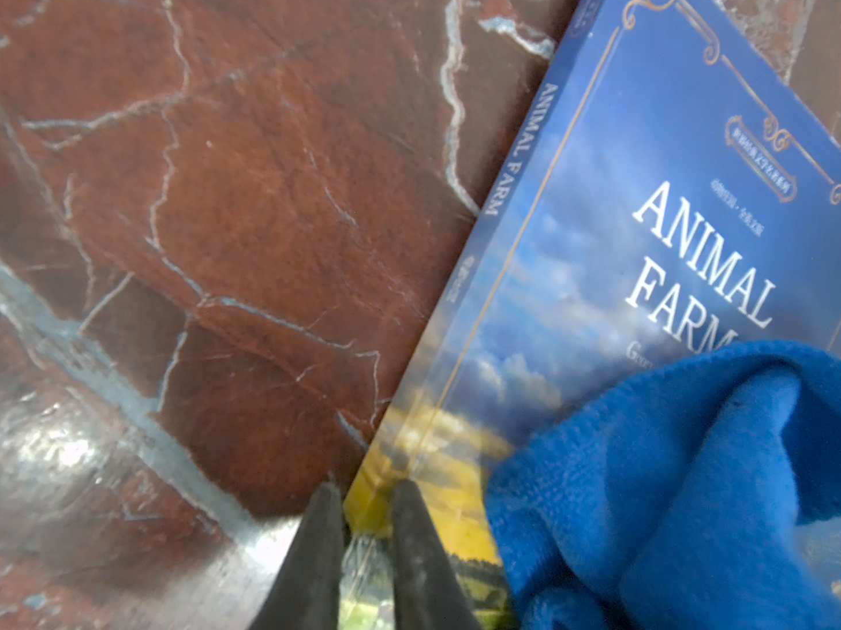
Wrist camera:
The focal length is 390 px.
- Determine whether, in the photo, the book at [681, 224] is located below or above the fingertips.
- The book at [681, 224] appears above the fingertips in the photo.
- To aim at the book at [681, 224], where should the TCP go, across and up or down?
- 0.093 meters to the right and 0.050 meters up, then it's aligned.
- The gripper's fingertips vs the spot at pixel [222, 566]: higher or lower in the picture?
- In the picture, the gripper's fingertips appear higher than the spot at pixel [222, 566].
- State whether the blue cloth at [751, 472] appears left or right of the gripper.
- Right, that's it.
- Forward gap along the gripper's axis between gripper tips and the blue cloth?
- It's 0.007 meters.
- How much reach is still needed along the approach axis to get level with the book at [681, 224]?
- 0.046 meters in the pointing direction.
